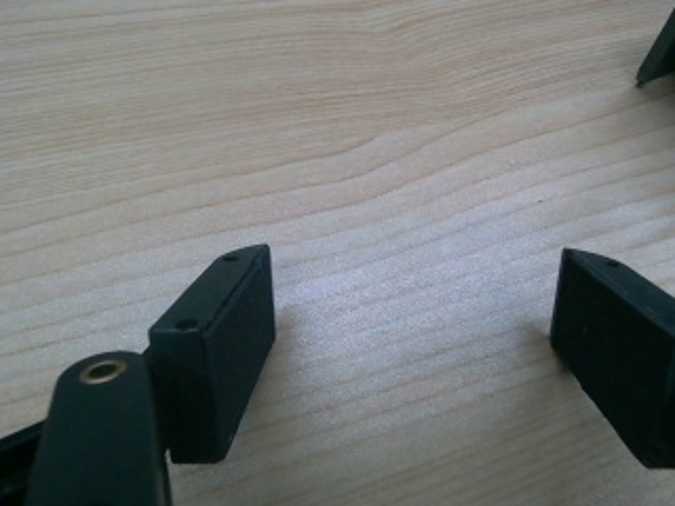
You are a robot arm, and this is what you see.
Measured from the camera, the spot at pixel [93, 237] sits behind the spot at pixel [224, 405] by 5 centimeters.
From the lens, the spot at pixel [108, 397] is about 6 centimeters away.
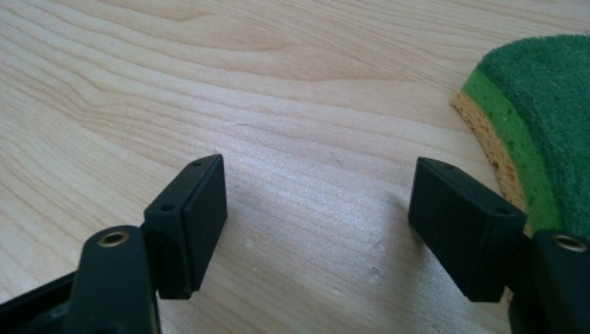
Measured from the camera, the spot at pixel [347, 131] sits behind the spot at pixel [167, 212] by 6 centimeters.
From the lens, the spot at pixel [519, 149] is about 10 centimeters away.
